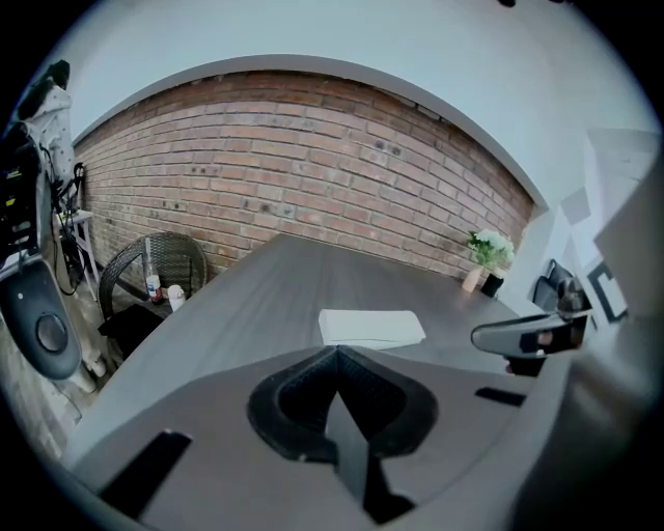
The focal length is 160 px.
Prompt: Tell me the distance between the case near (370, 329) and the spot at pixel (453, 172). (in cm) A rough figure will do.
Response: My estimate is 77 cm.

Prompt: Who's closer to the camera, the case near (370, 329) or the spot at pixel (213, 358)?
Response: Looks like the spot at pixel (213, 358).

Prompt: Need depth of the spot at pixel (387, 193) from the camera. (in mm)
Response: Around 579 mm.

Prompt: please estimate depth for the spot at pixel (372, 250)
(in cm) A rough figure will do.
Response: The depth is 67 cm.

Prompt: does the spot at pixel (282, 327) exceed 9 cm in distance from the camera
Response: Yes.

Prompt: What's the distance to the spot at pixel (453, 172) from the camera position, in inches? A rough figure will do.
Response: 21 in from the camera.

